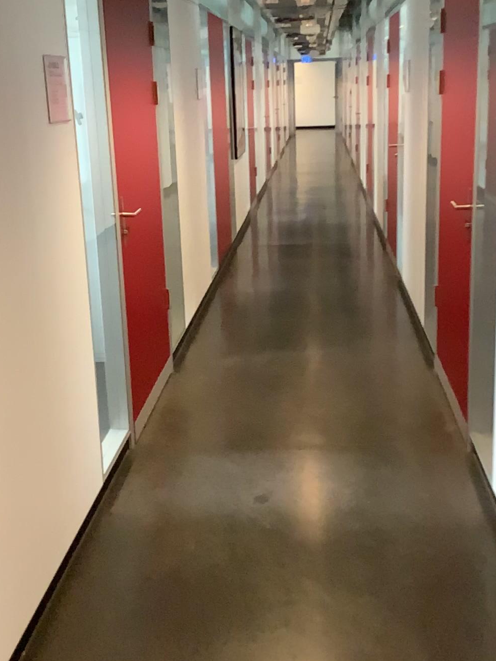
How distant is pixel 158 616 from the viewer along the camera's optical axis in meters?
2.57

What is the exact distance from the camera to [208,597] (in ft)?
8.71

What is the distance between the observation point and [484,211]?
3133mm

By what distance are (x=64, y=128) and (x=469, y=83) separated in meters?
1.83

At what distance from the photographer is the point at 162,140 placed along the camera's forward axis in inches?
175

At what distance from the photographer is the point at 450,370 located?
13.5 feet

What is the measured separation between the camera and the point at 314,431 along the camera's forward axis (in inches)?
150

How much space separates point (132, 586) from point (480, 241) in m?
1.83

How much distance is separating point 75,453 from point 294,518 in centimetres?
85

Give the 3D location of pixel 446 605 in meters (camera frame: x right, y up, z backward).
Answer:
(0.62, -0.85, -2.57)

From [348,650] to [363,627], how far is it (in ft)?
0.37

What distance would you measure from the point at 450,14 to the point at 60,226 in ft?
6.97

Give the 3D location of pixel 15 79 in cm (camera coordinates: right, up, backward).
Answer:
(-67, 72, -226)

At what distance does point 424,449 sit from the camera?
359 cm

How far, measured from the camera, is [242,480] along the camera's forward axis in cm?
339

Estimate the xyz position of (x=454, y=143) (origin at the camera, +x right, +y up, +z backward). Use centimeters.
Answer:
(100, 90, -381)

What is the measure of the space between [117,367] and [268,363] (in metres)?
1.38

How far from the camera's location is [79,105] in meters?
3.08
